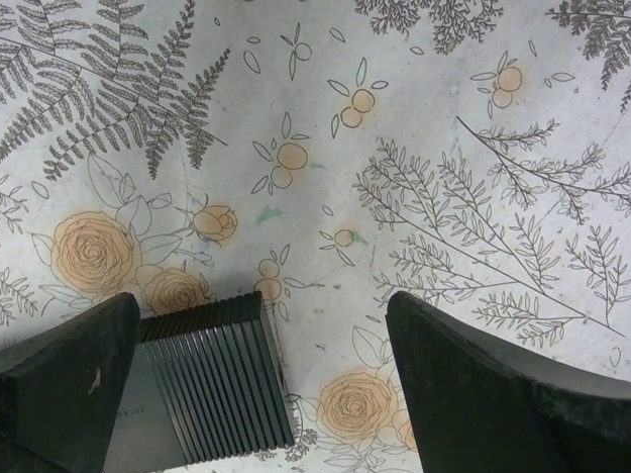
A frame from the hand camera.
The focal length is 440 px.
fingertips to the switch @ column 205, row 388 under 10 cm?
Yes.
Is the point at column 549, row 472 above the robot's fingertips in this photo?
No.
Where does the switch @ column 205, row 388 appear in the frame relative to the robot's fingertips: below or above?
Below.
